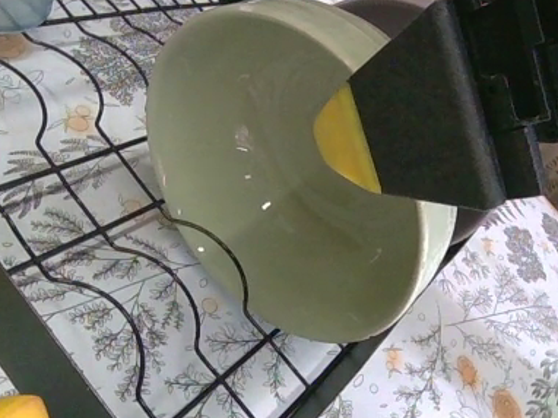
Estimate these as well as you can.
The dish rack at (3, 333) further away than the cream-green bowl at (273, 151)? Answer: no
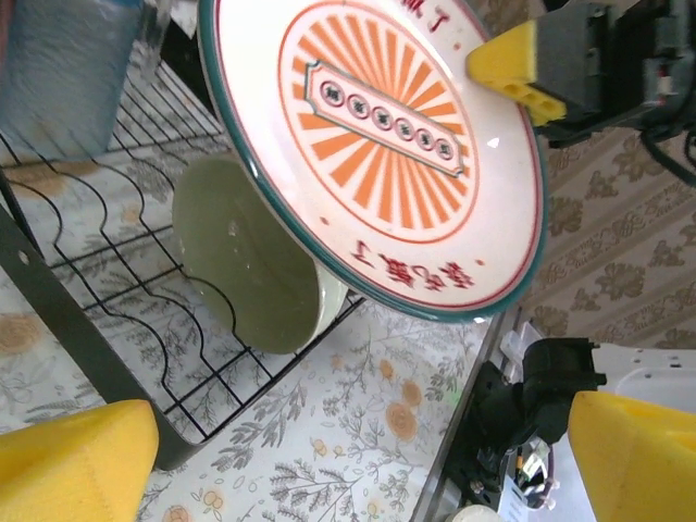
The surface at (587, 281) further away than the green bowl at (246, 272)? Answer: yes
